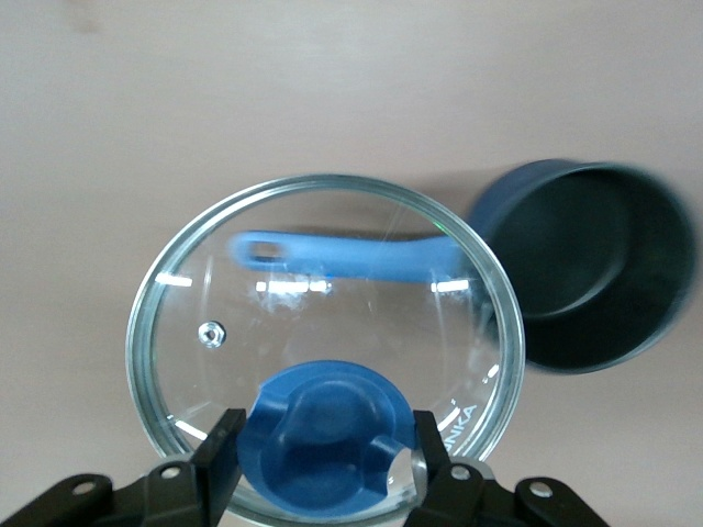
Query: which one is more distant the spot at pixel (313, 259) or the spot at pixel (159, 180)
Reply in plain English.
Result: The spot at pixel (159, 180) is the farther one.
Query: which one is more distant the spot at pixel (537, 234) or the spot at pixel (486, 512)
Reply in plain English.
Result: The spot at pixel (537, 234) is the farther one.
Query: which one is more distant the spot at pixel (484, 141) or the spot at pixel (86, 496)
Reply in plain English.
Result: The spot at pixel (484, 141) is the farther one.
